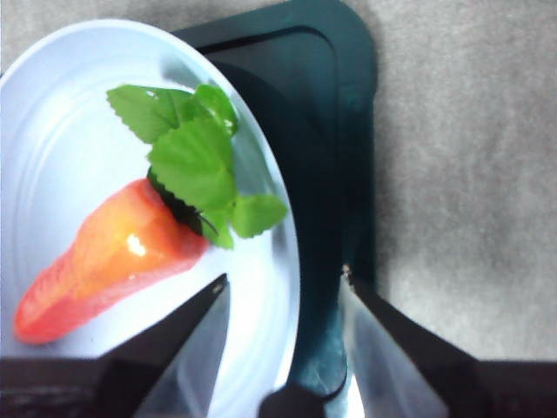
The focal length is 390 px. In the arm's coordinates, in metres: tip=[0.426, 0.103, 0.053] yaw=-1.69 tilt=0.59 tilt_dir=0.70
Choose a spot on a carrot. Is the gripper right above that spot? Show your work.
Carrot: pixel (130, 244)
Where the gripper would land: (292, 300)
Gap right in the picture ≈ -0.050 m
Gap up in the picture ≈ 0.017 m
Picture right, in the arm's axes = (cos(yaw), sin(yaw)) = (cos(-1.69), sin(-1.69)) = (-0.119, -0.993)
Picture up, in the arm's axes = (-sin(yaw), cos(yaw)) = (0.993, -0.119)
Move = gap right * picture right + gap up * picture up = -0.050 * (-0.119, -0.993) + 0.017 * (0.993, -0.119) = (0.023, 0.048) m
New position = tip + move = (0.426, 0.103) + (0.023, 0.048) = (0.449, 0.151) m
Length of the move = sqrt(0.023^2 + 0.048^2) = 0.053 m
Lined up (within 0.02 m)? 0.053 >= 0.02, so no
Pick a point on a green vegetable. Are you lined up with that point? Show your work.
Green vegetable: pixel (190, 128)
Where the gripper would land: (292, 300)
Gap right in the picture ≈ -0.018 m
Gap up in the picture ≈ 0.051 m
Picture right, in the arm's axes = (cos(yaw), sin(yaw)) = (cos(-1.69), sin(-1.69)) = (-0.119, -0.993)
Picture up, in the arm's axes = (-sin(yaw), cos(yaw)) = (0.993, -0.119)
Move = gap right * picture right + gap up * picture up = -0.018 * (-0.119, -0.993) + 0.051 * (0.993, -0.119) = (0.053, 0.012) m
New position = tip + move = (0.426, 0.103) + (0.053, 0.012) = (0.479, 0.115) m
Length of the move = sqrt(0.053^2 + 0.012^2) = 0.054 m
Lined up (within 0.02 m)? 0.054 >= 0.02, so no
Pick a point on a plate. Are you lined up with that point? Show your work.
Plate: pixel (68, 152)
Where the gripper would land: (292, 300)
Gap right in the picture ≈ -0.131 m
Gap up in the picture ≈ 0.058 m
Picture right, in the arm's axes = (cos(yaw), sin(yaw)) = (cos(-1.69), sin(-1.69)) = (-0.119, -0.993)
Picture up, in the arm's axes = (-sin(yaw), cos(yaw)) = (0.993, -0.119)
Move = gap right * picture right + gap up * picture up = -0.131 * (-0.119, -0.993) + 0.058 * (0.993, -0.119) = (0.073, 0.123) m
New position = tip + move = (0.426, 0.103) + (0.073, 0.123) = (0.499, 0.226) m
Length of the move = sqrt(0.073^2 + 0.123^2) = 0.143 m
Lined up (within 0.02 m)? 0.143 >= 0.02, so no
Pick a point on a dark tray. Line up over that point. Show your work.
Dark tray: pixel (297, 57)
Where the gripper would land: (292, 300)
Gap right in the picture ≈ -0.007 m
Gap up in the picture ≈ 0.087 m
Picture right, in the arm's axes = (cos(yaw), sin(yaw)) = (cos(-1.69), sin(-1.69)) = (-0.119, -0.993)
Picture up, in the arm's axes = (-sin(yaw), cos(yaw)) = (0.993, -0.119)
Move = gap right * picture right + gap up * picture up = -0.007 * (-0.119, -0.993) + 0.087 * (0.993, -0.119) = (0.087, -0.003) m
New position = tip + move = (0.426, 0.103) + (0.087, -0.003) = (0.513, 0.100) m
Length of the move = sqrt(0.087^2 + (-0.003)^2) = 0.087 m
Already lined up (within 0.02 m)? 0.087 >= 0.02, so no
